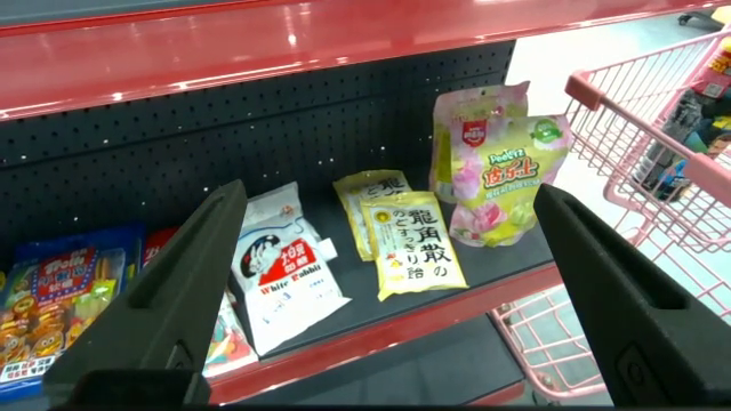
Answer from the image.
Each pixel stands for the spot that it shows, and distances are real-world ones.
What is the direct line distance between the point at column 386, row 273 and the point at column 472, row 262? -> 14.2 centimetres
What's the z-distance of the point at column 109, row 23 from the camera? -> 18.3 centimetres
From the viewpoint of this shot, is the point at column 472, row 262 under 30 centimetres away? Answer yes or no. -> no
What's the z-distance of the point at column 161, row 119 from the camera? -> 53.6 centimetres
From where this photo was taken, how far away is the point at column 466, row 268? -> 57.5 centimetres
